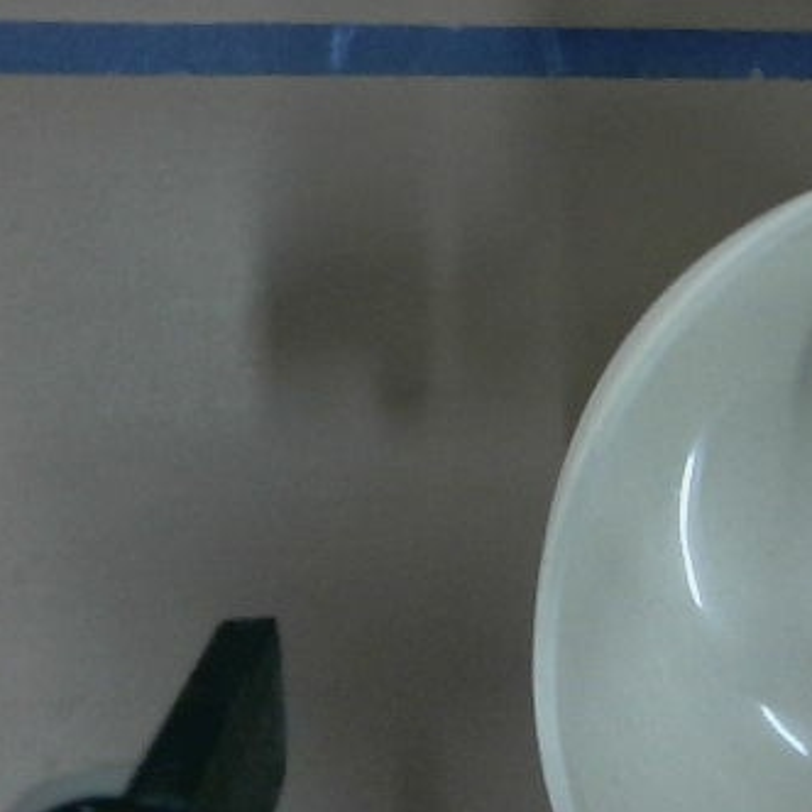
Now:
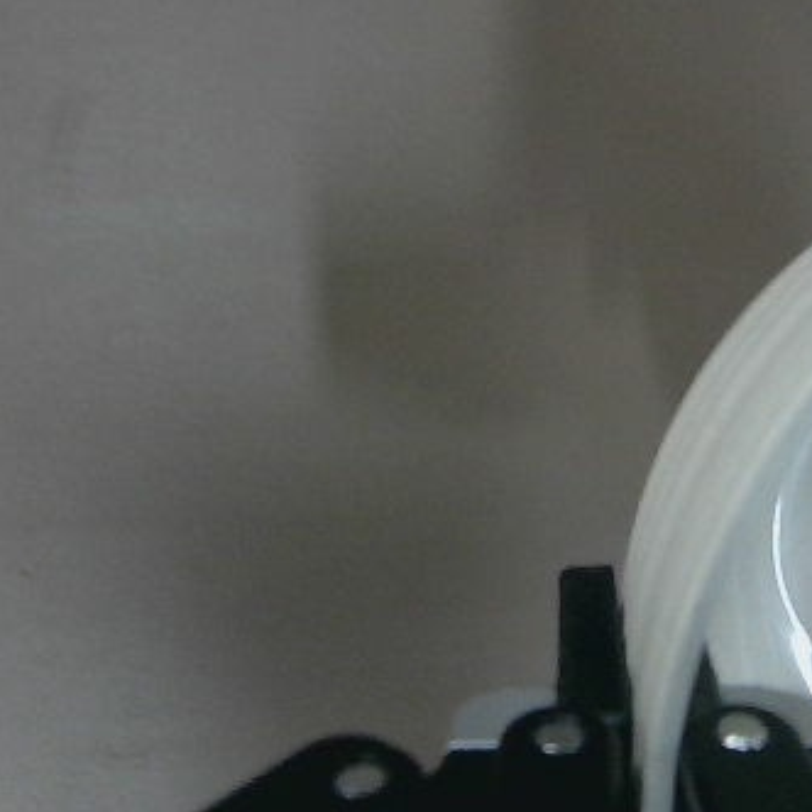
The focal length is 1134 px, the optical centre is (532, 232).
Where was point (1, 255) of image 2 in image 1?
[188, 431]
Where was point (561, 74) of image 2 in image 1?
[676, 258]
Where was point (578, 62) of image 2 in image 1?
[691, 247]
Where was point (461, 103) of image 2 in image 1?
[588, 286]
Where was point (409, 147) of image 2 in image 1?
[543, 326]
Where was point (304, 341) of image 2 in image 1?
[451, 501]
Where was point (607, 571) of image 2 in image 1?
on the gripper
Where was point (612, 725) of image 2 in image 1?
on the gripper
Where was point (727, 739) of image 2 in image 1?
on the gripper
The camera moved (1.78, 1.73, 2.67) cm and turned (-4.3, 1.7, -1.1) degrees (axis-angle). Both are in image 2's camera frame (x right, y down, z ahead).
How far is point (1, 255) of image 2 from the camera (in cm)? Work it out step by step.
Match in image 1: (188, 431)
Lens distortion: small
Without the rotation = (188, 431) rotated by (4.3, -1.7, 1.1) degrees = (152, 339)
Parallax in x = 152 − 1 = 151 px
Pixels from centre = 152 − 532 = -380 px
Depth = (focal length × move right − pixels from centre × move ahead) / parallax = (1134 × 1.78 − (-380) × 2.67) / 151 = (2018.52 − (-1014.6)) / 151 = 3033.12 / 151 = 20.1 cm
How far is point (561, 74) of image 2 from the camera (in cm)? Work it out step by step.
Match in image 1: (676, 258)
Lens distortion: small
Without the rotation = (676, 258) rotated by (4.3, -1.7, 1.1) degrees = (642, 175)
Parallax in y = 175 − 74 = 101 px
Pixels from centre = 175 − 232 = -57 px
Depth = (focal length × move down − pixels from centre × move ahead) / parallax = (1134 × 1.73 − (-57) × 2.67) / 101 = (1961.82 − (-152.19)) / 101 = 2114.01 / 101 = 20.9 cm
